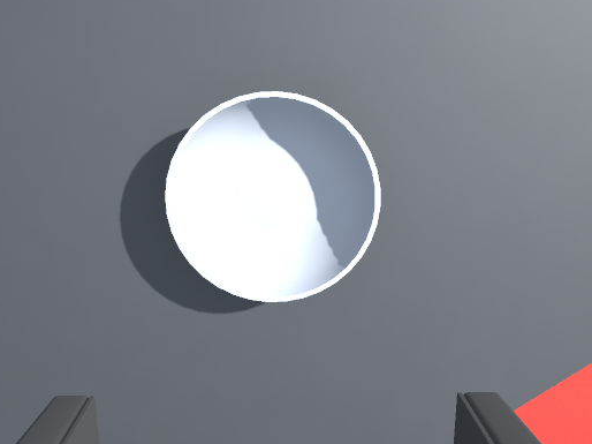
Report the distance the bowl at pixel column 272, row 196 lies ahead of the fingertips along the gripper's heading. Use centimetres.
20.4 centimetres.
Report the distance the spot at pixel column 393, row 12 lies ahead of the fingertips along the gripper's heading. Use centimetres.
20.6 centimetres.
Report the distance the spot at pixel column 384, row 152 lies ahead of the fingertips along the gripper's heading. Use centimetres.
20.6 centimetres.
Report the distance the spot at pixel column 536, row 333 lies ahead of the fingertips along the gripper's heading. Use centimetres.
20.4 centimetres.
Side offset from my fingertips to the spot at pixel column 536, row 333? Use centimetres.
Right: 17.3 centimetres.
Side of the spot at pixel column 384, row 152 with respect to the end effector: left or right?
Right.
